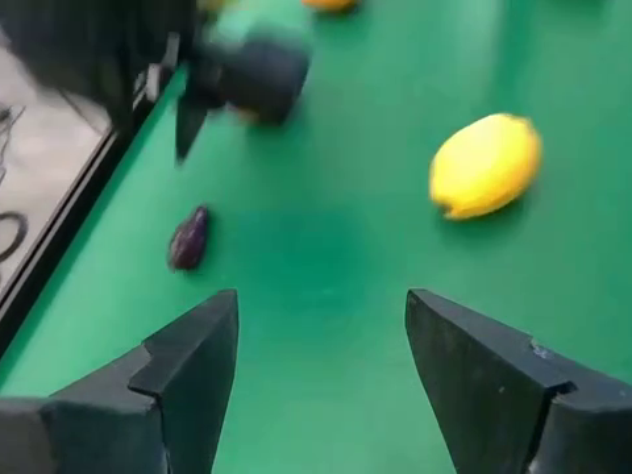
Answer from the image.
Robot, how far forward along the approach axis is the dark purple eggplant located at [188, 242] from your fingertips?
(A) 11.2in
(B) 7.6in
B
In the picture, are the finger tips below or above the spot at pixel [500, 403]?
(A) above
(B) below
A
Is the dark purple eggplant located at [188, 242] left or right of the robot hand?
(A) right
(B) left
B
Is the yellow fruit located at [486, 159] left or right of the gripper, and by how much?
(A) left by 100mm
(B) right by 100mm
B
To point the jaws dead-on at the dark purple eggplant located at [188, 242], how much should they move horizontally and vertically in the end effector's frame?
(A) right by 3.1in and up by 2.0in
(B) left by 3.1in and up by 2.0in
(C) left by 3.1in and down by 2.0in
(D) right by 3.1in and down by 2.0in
C
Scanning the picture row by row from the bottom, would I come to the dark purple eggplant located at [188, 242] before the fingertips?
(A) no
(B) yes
A
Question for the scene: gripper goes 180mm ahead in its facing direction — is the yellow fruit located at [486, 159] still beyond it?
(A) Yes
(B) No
B
